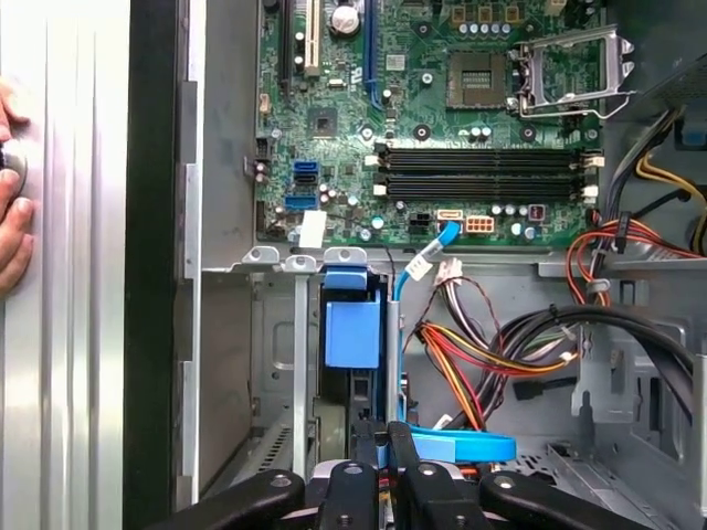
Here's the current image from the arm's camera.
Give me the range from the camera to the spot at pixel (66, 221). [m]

~0.348m

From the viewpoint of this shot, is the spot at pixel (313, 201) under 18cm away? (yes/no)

No

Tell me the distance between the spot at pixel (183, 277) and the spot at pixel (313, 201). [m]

~0.159m

